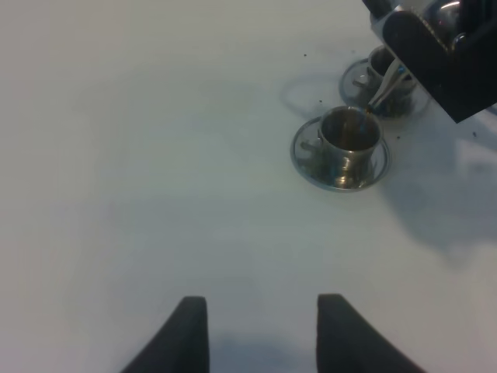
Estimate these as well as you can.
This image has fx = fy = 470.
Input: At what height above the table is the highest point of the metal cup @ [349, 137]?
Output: 5 cm.
